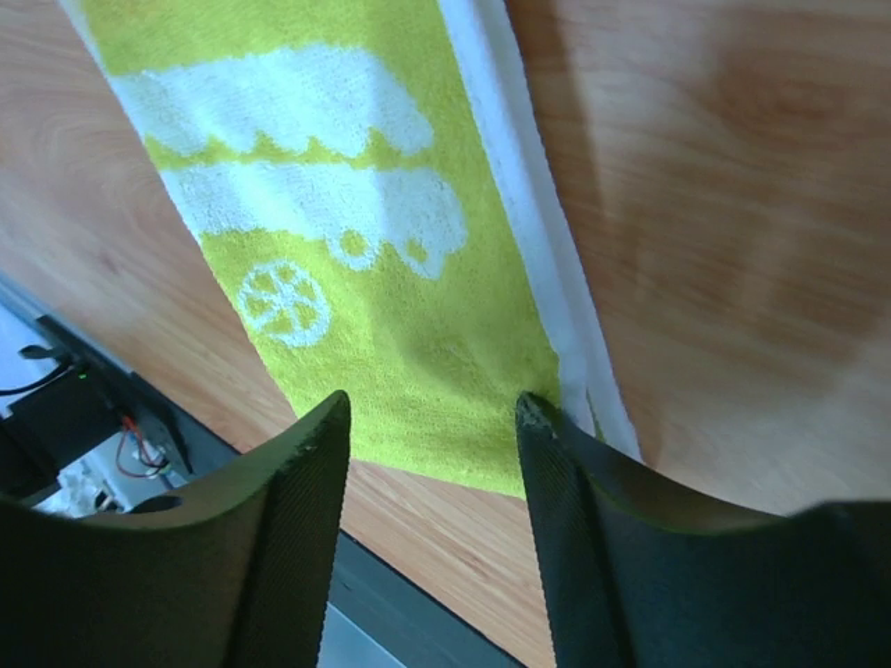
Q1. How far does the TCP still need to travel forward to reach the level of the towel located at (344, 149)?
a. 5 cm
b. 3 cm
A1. b

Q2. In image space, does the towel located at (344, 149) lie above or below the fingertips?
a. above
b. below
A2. a

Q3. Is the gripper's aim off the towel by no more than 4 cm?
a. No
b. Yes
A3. a

